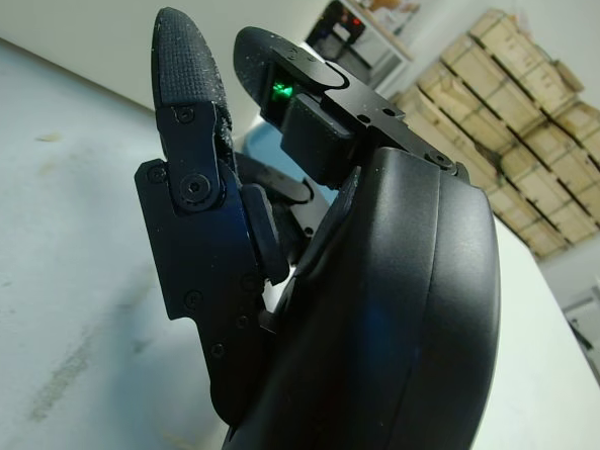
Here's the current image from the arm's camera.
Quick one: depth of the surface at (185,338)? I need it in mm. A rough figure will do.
106 mm

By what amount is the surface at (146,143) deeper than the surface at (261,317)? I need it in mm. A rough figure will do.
76 mm

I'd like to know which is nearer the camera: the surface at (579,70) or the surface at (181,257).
The surface at (181,257)

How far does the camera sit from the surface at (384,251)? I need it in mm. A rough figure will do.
59 mm

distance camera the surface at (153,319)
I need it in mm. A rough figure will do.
102 mm

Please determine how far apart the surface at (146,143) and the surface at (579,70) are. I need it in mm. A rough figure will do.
3722 mm

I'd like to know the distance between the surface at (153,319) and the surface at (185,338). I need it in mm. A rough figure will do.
13 mm

